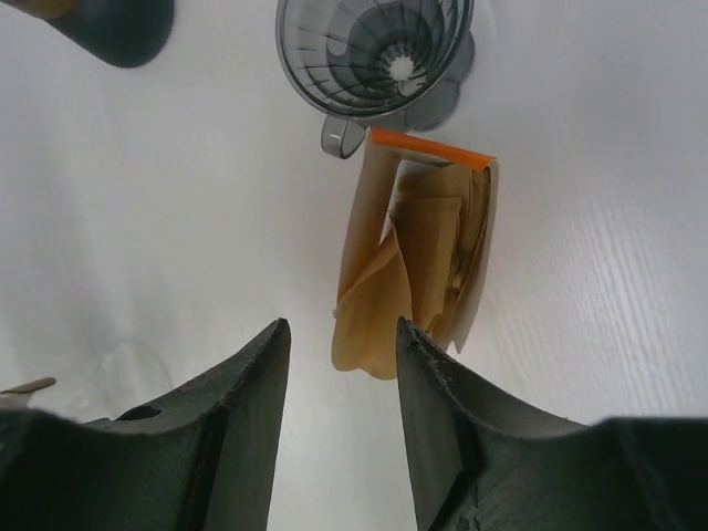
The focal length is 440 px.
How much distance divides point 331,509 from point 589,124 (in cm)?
33.4

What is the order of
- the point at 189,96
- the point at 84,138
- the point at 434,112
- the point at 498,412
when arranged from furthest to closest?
the point at 84,138 → the point at 189,96 → the point at 434,112 → the point at 498,412

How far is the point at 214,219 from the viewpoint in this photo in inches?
13.99

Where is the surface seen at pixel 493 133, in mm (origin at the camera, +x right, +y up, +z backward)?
(91, 88, -281)

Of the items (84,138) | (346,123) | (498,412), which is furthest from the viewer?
(84,138)

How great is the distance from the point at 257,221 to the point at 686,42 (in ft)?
0.98

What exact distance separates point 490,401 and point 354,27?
0.26 meters

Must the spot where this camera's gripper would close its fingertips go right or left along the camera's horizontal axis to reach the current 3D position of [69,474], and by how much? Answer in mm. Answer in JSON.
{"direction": "left", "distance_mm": 19}

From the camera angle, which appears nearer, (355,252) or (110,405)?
(355,252)

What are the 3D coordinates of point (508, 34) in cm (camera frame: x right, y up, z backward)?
(9.8, 14.9, -27.3)

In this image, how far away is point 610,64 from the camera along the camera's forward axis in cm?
25.7

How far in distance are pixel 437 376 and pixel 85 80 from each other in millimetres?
437

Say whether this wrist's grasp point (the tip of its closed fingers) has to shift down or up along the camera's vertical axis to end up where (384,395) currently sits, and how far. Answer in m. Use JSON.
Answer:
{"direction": "down", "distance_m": 0.073}

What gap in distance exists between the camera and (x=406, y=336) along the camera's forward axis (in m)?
0.13

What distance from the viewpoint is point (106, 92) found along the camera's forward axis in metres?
0.38

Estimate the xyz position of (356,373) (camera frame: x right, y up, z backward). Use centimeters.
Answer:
(0.2, -7.8, -32.6)

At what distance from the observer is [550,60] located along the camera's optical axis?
26.7 centimetres

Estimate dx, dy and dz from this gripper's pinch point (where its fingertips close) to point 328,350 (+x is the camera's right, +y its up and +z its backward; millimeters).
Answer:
(-16, -42, -184)

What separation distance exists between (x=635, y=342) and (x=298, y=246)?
236 mm

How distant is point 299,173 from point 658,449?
31.4 centimetres

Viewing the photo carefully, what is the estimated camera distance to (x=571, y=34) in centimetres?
26.2

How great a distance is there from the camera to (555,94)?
0.27 m

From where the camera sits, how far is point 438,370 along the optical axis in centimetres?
9.8

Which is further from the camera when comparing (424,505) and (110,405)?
(110,405)

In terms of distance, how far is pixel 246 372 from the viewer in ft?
0.31

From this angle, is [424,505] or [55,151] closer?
[424,505]

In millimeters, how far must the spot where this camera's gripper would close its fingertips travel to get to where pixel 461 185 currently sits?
96
